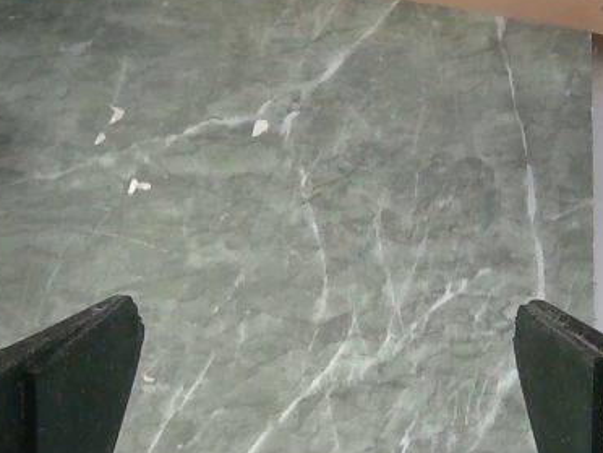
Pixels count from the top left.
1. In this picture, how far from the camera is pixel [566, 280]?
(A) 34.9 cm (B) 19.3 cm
(A)
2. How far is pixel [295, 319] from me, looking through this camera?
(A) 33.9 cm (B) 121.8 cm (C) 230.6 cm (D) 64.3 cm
(A)
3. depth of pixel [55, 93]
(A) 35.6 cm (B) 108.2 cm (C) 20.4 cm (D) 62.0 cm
(A)
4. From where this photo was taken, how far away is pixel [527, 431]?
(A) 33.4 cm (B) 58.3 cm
(A)
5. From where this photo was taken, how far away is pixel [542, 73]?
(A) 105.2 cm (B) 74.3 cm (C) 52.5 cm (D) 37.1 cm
(D)
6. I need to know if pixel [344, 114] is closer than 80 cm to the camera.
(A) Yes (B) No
(A)
